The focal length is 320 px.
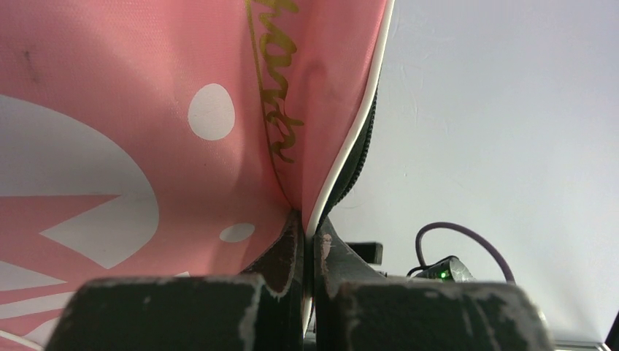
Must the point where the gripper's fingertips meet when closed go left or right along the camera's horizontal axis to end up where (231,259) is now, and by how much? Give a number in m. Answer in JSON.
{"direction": "left", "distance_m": 0.043}

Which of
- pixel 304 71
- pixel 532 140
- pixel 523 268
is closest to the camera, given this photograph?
pixel 304 71

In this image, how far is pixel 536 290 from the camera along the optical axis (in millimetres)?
814

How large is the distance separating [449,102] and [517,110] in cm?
14.2

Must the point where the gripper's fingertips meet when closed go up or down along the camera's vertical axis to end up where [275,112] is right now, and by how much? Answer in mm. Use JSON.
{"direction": "up", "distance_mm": 49}

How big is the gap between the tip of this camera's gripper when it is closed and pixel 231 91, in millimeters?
70

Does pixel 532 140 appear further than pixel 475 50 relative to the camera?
Yes

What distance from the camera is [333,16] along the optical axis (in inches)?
4.49

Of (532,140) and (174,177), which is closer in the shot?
(174,177)

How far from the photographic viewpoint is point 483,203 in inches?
28.75

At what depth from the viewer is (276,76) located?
0.471 feet

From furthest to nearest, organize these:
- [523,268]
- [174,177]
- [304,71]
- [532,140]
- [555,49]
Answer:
[523,268] → [532,140] → [555,49] → [174,177] → [304,71]

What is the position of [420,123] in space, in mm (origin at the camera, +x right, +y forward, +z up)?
(225, 668, 113)

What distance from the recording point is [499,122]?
657 millimetres

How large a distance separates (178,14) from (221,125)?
0.050 m

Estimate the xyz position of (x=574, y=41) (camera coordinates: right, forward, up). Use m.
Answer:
(0.492, 0.590, 0.255)

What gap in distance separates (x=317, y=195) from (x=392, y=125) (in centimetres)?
59.3

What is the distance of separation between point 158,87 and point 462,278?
1.080ft

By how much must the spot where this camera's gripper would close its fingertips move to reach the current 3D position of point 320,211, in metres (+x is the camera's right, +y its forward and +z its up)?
(0.004, -0.032, 0.005)

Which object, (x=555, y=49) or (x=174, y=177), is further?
(x=555, y=49)

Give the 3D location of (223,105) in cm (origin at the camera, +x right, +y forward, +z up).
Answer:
(-4.4, 15.3, 3.4)

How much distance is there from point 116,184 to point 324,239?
116 millimetres

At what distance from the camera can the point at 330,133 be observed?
117 mm

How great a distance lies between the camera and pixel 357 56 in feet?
0.358

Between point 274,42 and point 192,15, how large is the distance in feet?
0.117

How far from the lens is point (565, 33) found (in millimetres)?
586

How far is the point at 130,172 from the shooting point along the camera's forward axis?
0.155 meters
